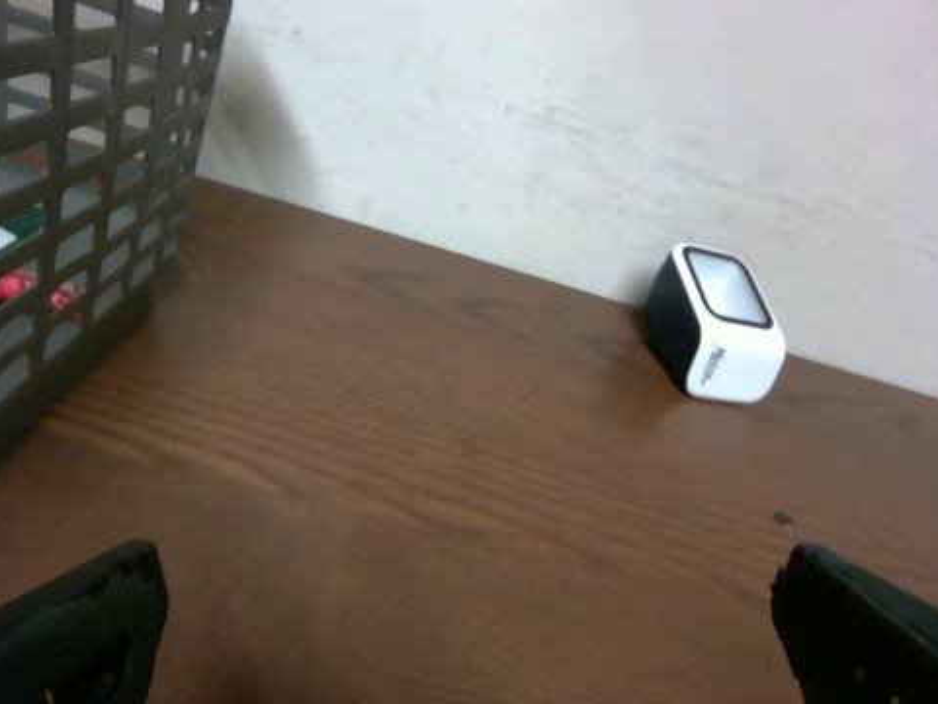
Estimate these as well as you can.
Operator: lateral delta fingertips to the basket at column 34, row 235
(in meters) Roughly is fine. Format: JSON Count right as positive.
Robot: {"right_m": -0.16}
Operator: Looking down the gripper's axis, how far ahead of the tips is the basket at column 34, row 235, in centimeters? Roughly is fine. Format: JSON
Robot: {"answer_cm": 15}
